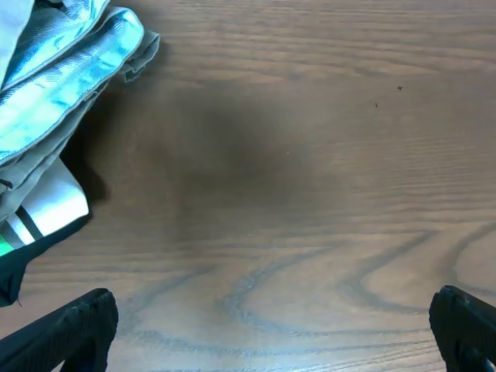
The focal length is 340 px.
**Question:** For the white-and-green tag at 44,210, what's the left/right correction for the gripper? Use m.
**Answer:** Left by 0.163 metres

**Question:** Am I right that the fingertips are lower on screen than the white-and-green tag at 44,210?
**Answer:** Yes

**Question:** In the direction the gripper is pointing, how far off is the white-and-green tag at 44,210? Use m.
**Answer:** 0.133 metres

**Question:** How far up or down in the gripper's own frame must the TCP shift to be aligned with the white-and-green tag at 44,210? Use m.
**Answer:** Down by 0.046 metres

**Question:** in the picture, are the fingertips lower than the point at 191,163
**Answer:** Yes

